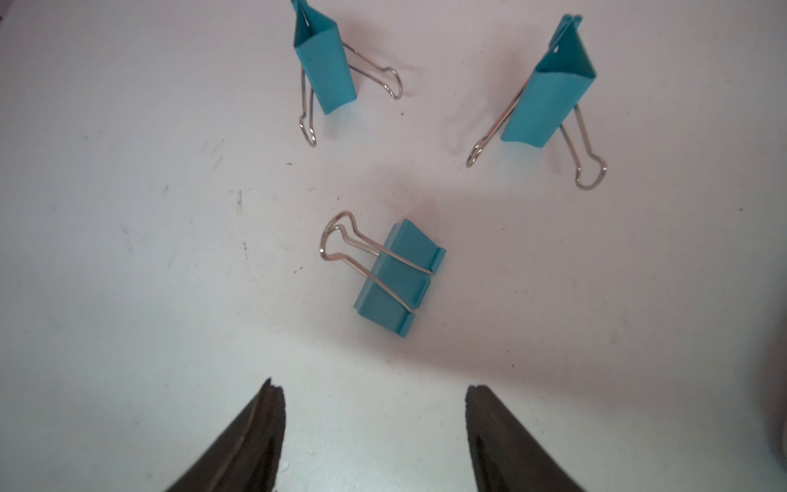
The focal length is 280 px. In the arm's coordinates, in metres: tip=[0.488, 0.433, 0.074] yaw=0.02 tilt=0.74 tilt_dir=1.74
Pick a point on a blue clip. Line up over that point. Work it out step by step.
Blue clip: at (408, 262)
Spot straight below the gripper: (395, 374)
Error right in the image ≈ 0.008 m
Error up in the image ≈ 0.055 m
Image right, in the arm's axes = (cos(yaw), sin(yaw)) = (cos(0.02), sin(0.02)) = (1.000, 0.020)
Image up, in the arm's axes = (-sin(yaw), cos(yaw)) = (-0.020, 1.000)
Move = error right × image right + error up × image up = 0.008 × (1.000, 0.020) + 0.055 × (-0.020, 1.000) = (0.007, 0.055) m
New position = tip + move = (0.488, 0.433) + (0.007, 0.055) = (0.495, 0.488) m
Length of the move = √(0.007² + 0.055²) = 0.055 m
Lined up before moving (within 0.02 m)? 0.055 ≥ 0.02, so no
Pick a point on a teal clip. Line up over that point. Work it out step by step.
Teal clip: at (318, 43)
Spot straight below the gripper: (395, 374)
Error right in the image ≈ -0.040 m
Error up in the image ≈ 0.167 m
Image right, in the arm's axes = (cos(yaw), sin(yaw)) = (cos(0.02), sin(0.02)) = (1.000, 0.020)
Image up, in the arm's axes = (-sin(yaw), cos(yaw)) = (-0.020, 1.000)
Move = error right × image right + error up × image up = -0.040 × (1.000, 0.020) + 0.167 × (-0.020, 1.000) = (-0.043, 0.166) m
New position = tip + move = (0.488, 0.433) + (-0.043, 0.166) = (0.445, 0.599) m
Length of the move = √((-0.043)² + 0.166²) = 0.171 m
Lined up before moving (within 0.02 m)? 0.171 ≥ 0.02, so no
